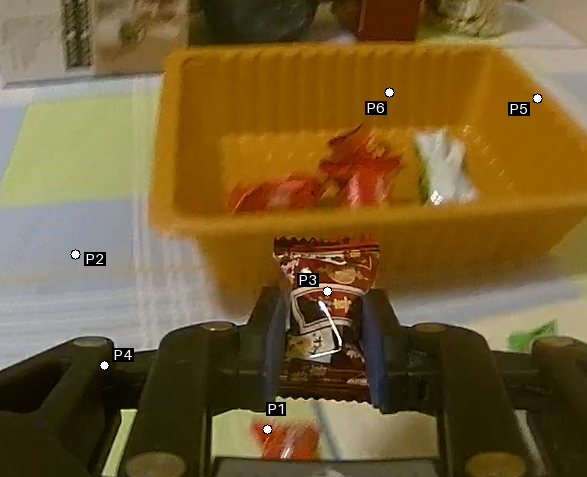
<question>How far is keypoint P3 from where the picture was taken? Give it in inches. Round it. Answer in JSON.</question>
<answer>{"result_in": 6}</answer>
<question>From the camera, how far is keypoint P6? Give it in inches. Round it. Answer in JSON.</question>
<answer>{"result_in": 17}</answer>
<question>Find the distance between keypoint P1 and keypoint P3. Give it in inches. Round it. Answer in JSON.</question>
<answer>{"result_in": 5}</answer>
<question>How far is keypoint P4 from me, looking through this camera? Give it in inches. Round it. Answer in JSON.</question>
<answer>{"result_in": 4}</answer>
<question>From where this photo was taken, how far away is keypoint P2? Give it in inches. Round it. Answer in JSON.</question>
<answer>{"result_in": 13}</answer>
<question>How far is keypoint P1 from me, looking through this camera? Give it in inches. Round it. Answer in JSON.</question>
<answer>{"result_in": 10}</answer>
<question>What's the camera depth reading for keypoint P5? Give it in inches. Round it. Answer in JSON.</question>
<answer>{"result_in": 15}</answer>
